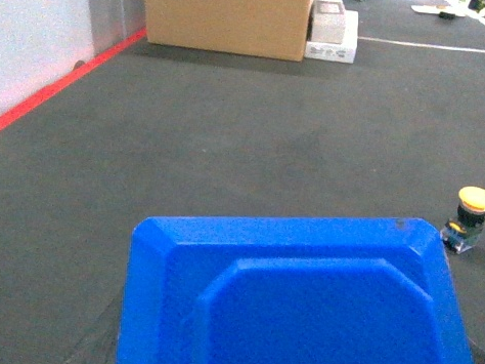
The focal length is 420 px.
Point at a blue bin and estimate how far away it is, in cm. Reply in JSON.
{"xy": [294, 320], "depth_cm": 6.3}
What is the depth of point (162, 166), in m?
0.663
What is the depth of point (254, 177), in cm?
64.7
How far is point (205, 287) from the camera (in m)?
0.064
